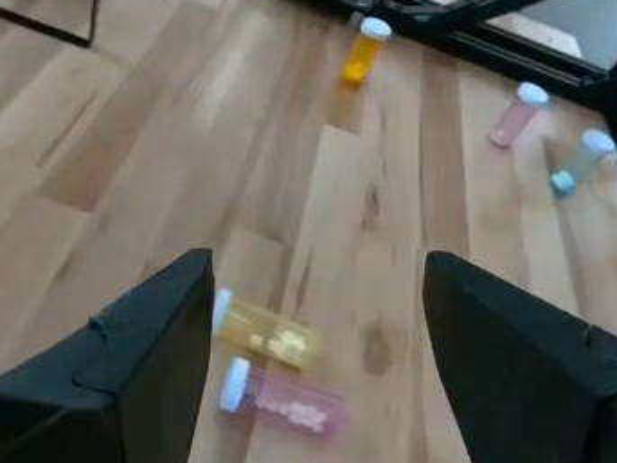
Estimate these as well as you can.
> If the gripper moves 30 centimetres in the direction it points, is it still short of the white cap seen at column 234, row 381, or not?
No.
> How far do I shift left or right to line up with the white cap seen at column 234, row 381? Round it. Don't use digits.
Left: three centimetres.
